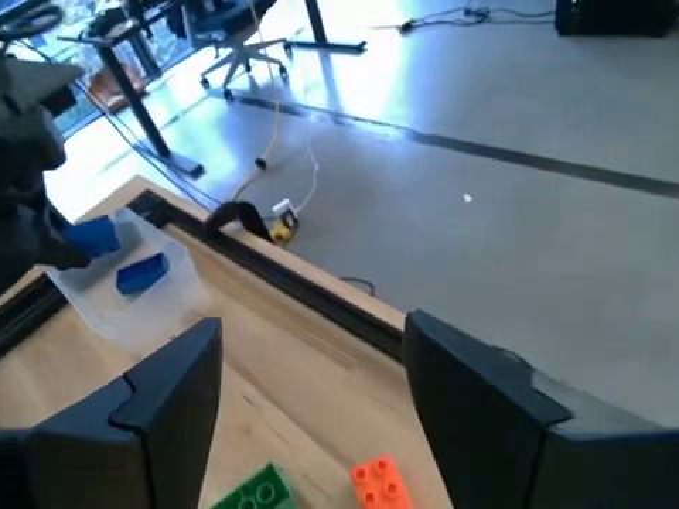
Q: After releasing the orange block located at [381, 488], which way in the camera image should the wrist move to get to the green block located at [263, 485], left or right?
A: Left
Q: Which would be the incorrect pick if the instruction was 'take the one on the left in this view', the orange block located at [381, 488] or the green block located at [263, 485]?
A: The orange block
